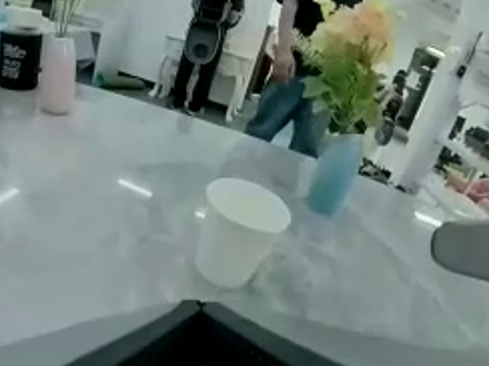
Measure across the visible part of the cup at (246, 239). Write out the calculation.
Physical size: about 5.8 cm
Opposite edges: (204, 218), (271, 251)
Size in the image = sqrt((271 - 204)^2 + (251 - 218)^2) = 75 px
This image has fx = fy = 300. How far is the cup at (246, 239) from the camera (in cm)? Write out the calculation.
Depth = focal length * physical size / size in the image = 300 * 5.8 / 75 = 23.2 cm
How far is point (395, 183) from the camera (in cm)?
259.9
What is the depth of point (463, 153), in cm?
197.3
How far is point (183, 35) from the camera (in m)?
3.435
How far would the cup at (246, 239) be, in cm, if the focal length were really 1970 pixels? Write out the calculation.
Depth = focal length * physical size / size in the image = 1970 * 5.8 / 75 = 152.3 cm
